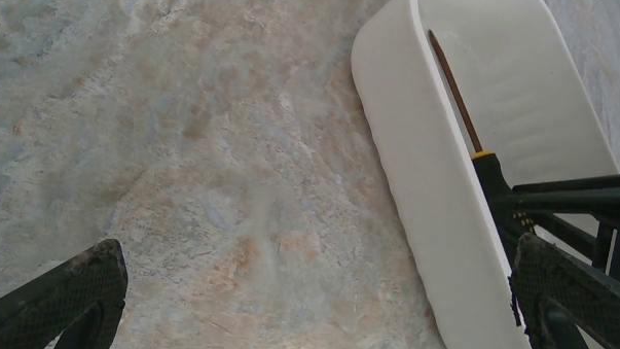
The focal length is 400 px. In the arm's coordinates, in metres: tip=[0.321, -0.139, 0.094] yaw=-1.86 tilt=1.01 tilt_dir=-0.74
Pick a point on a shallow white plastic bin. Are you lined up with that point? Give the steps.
Shallow white plastic bin: at (391, 119)
Where the gripper would land, going straight down: (193, 270)
Error right in the picture ≈ 0.087 m
Error up in the picture ≈ 0.076 m
Picture right, in the arm's axes = (cos(yaw), sin(yaw)) = (cos(-1.86), sin(-1.86)) = (-0.285, -0.958)
Picture up, in the arm's axes = (-sin(yaw), cos(yaw)) = (0.958, -0.285)
Move = error right × picture right + error up × picture up = 0.087 × (-0.285, -0.958) + 0.076 × (0.958, -0.285) = (0.048, -0.105) m
Target = tip + move = (0.321, -0.139) + (0.048, -0.105) = (0.369, -0.244) m
Length of the move = √(0.048² + (-0.105)²) = 0.115 m
Lined up (within 0.02 m)? 0.115 ≥ 0.02, so no
